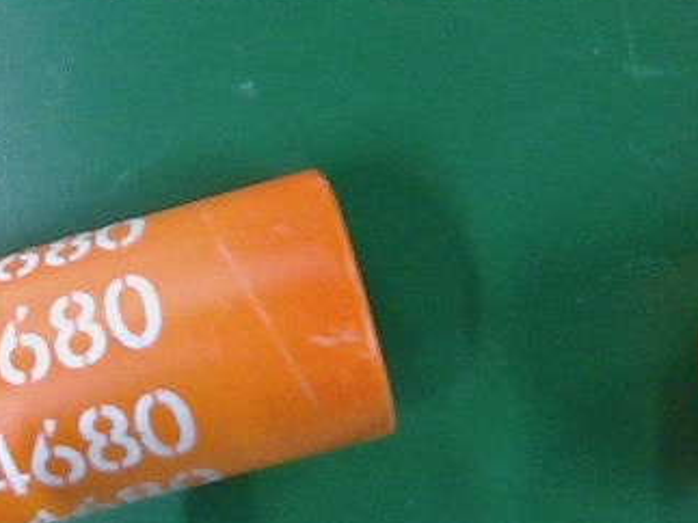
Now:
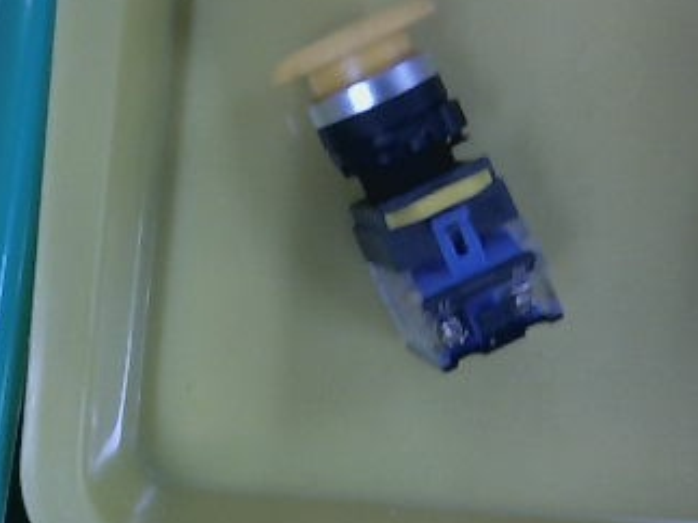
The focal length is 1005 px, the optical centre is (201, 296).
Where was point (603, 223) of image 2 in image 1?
out of view
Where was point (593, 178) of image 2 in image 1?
out of view
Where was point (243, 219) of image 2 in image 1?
out of view
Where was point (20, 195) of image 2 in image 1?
out of view
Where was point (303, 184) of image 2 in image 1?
out of view
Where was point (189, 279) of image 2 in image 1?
out of view
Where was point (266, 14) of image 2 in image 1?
out of view
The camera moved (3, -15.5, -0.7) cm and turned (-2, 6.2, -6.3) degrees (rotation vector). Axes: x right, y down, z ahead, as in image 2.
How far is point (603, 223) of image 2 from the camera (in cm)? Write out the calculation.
Same point in image 1: out of view, so can't triangulate
Estimated depth ≈ 25.2 cm
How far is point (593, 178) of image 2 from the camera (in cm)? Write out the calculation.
Same point in image 1: out of view, so can't triangulate
Estimated depth ≈ 25.0 cm
